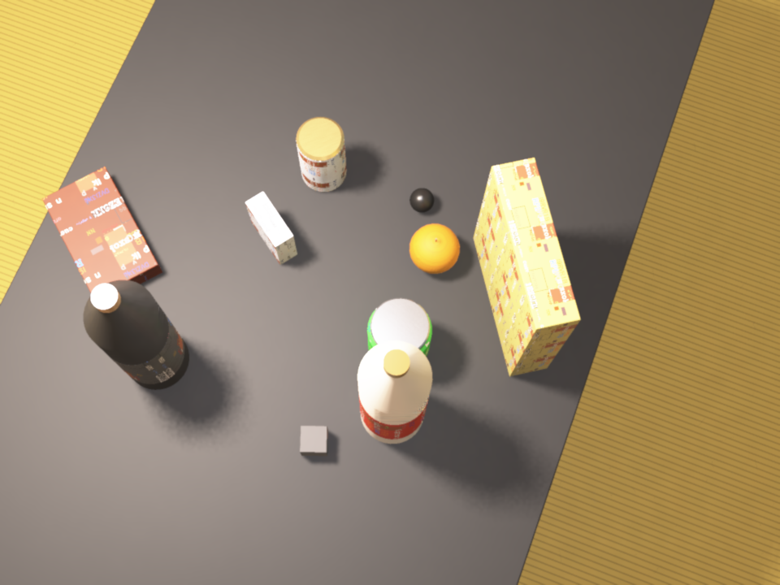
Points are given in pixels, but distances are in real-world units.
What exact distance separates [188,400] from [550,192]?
604mm

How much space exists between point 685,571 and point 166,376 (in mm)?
1324

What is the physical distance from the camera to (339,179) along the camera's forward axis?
1561 mm

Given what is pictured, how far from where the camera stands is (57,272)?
1.543 m

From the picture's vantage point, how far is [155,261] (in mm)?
1511

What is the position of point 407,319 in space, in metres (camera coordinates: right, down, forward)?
(0.023, 0.036, 1.422)

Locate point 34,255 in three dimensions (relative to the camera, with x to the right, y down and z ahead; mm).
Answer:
(-512, -53, 1550)

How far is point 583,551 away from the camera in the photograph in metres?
2.276

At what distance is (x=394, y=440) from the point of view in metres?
1.453

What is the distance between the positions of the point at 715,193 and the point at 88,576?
1703mm

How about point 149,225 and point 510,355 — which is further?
point 149,225

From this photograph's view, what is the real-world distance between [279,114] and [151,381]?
17.78 inches

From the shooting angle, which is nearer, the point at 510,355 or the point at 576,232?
the point at 510,355

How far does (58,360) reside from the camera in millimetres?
1506

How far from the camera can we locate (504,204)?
4.266ft

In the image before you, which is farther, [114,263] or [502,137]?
[502,137]

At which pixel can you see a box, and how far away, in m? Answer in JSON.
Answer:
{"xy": [101, 231], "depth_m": 1.522}

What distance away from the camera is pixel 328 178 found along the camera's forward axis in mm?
1533
